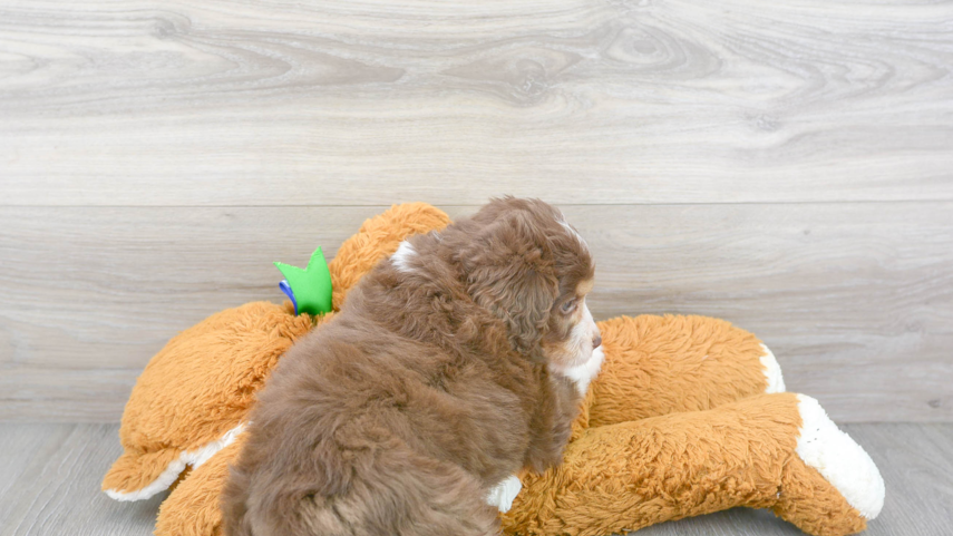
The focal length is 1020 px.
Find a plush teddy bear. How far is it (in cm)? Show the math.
Location: (615, 455)
Edge pixels: (130, 405), (866, 455)
Span in pixels = √((866 - 130)² + (455 - 405)²) = 738 px
True span ≈ 54.0 cm
Distance from the camera = focal length · true span / span in pixels = 1020 · 54.0 / 738 = 74.6 cm
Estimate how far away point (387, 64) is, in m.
0.807
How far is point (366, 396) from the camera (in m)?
0.598
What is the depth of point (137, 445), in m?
0.769
